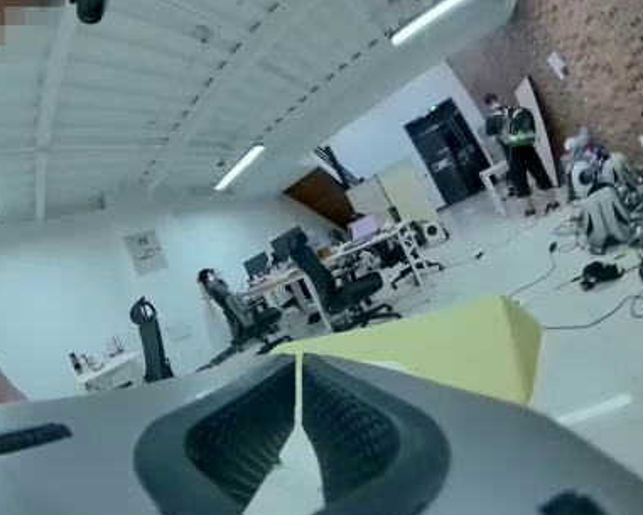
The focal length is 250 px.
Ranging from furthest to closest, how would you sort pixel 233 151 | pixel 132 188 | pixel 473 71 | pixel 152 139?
1. pixel 473 71
2. pixel 233 151
3. pixel 132 188
4. pixel 152 139

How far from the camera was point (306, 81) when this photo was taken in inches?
116.68

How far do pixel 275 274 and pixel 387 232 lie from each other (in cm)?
172.6

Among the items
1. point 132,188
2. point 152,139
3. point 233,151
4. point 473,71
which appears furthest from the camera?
point 473,71

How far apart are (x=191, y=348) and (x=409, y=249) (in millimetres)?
3102

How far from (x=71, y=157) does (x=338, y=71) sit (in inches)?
141.17

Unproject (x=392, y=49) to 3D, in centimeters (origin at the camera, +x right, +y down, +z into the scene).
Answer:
(101.7, -271.9, 273.8)

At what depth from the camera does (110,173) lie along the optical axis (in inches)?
102.10

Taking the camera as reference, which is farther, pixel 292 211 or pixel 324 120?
pixel 292 211

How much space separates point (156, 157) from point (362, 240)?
2.936 metres

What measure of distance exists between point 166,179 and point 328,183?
325.8 centimetres

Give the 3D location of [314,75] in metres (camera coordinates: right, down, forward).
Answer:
(-0.042, -2.413, 2.902)

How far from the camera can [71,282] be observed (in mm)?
2308

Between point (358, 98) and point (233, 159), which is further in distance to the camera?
point (233, 159)

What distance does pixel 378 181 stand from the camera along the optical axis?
18.899ft

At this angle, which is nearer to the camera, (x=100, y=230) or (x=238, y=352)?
(x=100, y=230)

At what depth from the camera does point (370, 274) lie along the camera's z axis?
7.633ft

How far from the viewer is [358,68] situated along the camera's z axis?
2961 mm

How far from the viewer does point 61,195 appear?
7.570 ft

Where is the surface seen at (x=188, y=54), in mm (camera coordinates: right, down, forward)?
(-1154, -1796, 1667)

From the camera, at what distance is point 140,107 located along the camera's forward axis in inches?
75.93

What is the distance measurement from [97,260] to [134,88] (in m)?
2.269

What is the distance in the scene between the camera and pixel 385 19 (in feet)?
7.547
